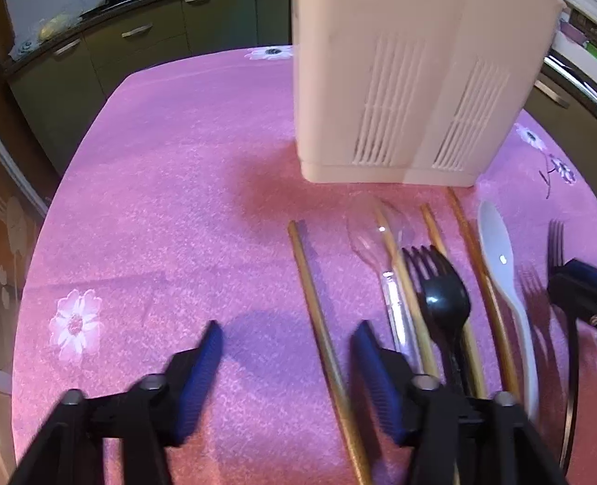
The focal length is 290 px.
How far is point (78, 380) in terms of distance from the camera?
101 mm

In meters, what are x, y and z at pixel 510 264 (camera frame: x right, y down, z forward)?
(0.131, 0.011, 0.140)

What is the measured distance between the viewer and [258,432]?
99 millimetres

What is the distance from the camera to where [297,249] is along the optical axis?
0.150m

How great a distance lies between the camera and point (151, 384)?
0.248 ft

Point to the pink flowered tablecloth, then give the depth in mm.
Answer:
[173,186], 175 mm

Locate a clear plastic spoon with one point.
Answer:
(370,236)

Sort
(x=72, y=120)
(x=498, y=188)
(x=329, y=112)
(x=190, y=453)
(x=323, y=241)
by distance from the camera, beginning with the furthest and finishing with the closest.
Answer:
(x=72, y=120)
(x=498, y=188)
(x=323, y=241)
(x=329, y=112)
(x=190, y=453)

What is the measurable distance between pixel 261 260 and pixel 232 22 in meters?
1.574

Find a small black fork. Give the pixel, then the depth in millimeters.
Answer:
(443, 291), 128 millimeters

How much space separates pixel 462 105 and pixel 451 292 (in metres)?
0.100

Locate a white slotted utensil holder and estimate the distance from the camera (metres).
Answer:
(382, 70), 0.111 metres

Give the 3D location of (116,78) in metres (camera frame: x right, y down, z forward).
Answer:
(-0.848, -0.797, 0.979)

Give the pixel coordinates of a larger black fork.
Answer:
(554,241)

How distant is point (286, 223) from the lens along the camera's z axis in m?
0.159

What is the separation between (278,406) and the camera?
106mm

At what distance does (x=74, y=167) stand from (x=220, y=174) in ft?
0.496

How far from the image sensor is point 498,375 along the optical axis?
111 mm

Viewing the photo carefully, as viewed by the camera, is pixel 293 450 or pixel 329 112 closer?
pixel 293 450

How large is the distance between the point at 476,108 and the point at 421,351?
133 millimetres

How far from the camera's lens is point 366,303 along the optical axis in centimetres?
13.4

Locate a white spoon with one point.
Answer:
(499, 251)

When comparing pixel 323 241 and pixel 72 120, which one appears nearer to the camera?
pixel 323 241
